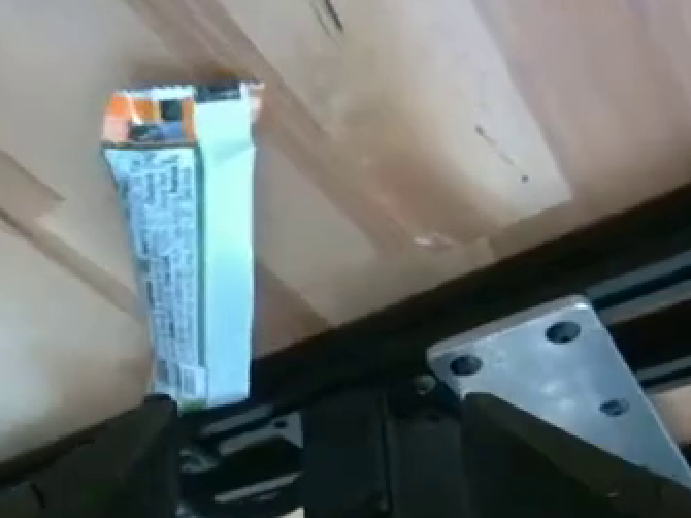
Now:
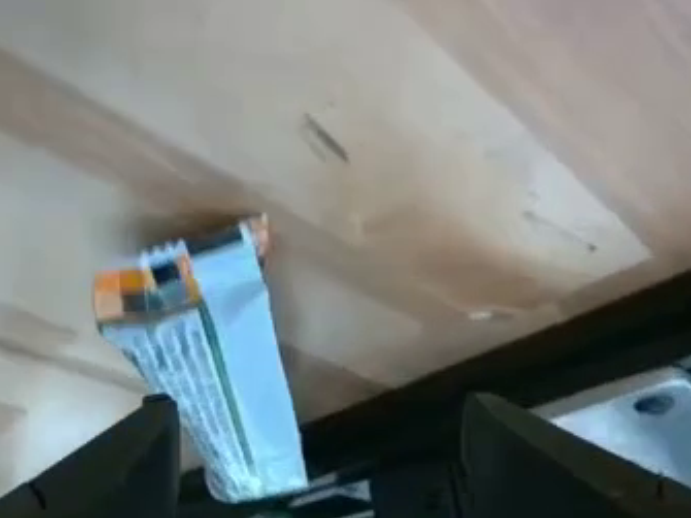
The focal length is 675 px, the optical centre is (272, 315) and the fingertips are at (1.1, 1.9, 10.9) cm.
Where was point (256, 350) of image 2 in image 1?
[233, 213]
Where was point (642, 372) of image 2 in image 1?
[555, 299]
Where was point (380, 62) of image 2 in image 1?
out of view
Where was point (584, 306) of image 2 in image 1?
[511, 248]
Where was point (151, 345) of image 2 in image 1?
[146, 173]
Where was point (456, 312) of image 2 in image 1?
[405, 235]
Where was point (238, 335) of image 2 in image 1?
[223, 185]
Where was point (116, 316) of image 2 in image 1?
[120, 142]
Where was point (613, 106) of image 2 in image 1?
[558, 24]
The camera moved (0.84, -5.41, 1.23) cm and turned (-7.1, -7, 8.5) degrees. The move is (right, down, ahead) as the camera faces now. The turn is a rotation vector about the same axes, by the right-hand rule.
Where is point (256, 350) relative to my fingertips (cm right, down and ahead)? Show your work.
In image 1: (233, 213)
Lens distortion: small
With the camera's turn undone = (233, 213) rotated by (7.1, 7, -8.5) degrees = (294, 127)
Parallax in y = 127 - 350 = -223 px
Pixels from centre = 127 - 315 = -188 px
Depth = (focal length * move down - pixels from centre * move ahead) / parallax = (675 * (-5.41) - (-188) * 1.23) / (-223) = (-3651.75 - (-231.24)) / (-223) = -3420.51 / (-223) = 15.3 cm
Right of the camera = (x - centre x) * depth / focal length = (256 - 272) * 15.3 / 675 = -0.4 cm
Down from the camera = (y - centre y) * depth / focal length = (350 - 315) * 15.3 / 675 = 0.8 cm
From the fingertips = (right, down, depth) - fingertips = (-0.4, 0.8, 15.3) - (1.1, 1.9, 10.9) = (-1.5, -1.1, 4.4) cm
Would closing now pinch that exact spot? no
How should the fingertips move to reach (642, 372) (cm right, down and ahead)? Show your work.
In image 1: (555, 299)
Lens distortion: small
With the camera's turn undone = (555, 299) rotated by (7.1, 7, -8.5) degrees = (650, 160)
Parallax in y = 160 - 372 = -212 px
Pixels from centre = 160 - 315 = -155 px
Depth = (focal length * move down - pixels from centre * move ahead) / parallax = (675 * (-5.41) - (-155) * 1.23) / (-212) = (-3651.75 - (-190.65)) / (-212) = -3461.1 / (-212) = 16.3 cm
Right of the camera = (x - centre x) * depth / focal length = (642 - 272) * 16.3 / 675 = 8.9 cm
Down from the camera = (y - centre y) * depth / focal length = (372 - 315) * 16.3 / 675 = 1.4 cm
From the fingertips = (right, down, depth) - fingertips = (8.9, 1.4, 16.3) - (1.1, 1.9, 10.9) = (7.8, -0.5, 5.4) cm
Would closing now pinch that exact spot? no
